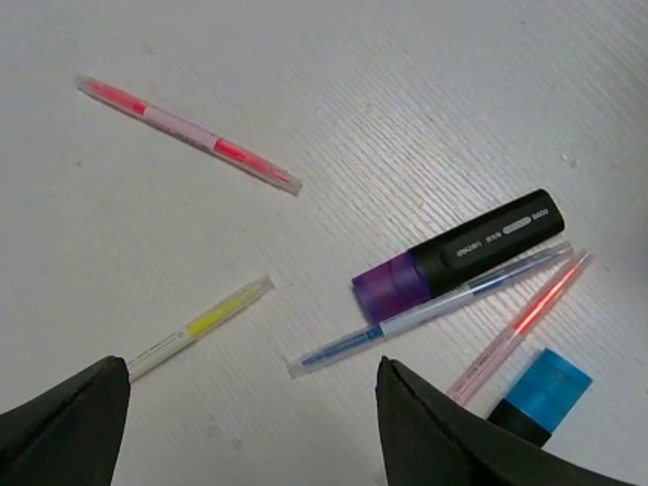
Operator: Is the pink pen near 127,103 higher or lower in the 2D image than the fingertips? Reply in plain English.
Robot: The pink pen near 127,103 is higher in the 2D image.
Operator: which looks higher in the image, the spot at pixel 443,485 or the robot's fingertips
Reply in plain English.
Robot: The robot's fingertips are higher in the image.
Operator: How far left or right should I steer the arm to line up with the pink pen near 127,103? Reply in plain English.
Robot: 81 millimetres to the left to line up with the pink pen near 127,103.
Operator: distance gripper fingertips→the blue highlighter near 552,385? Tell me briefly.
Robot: 186 millimetres away.
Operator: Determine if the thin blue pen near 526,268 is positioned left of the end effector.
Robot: no
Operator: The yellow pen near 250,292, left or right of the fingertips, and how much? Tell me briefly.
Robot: 8 millimetres to the left.
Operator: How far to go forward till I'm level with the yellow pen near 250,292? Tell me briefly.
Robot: Close to 126 millimetres.
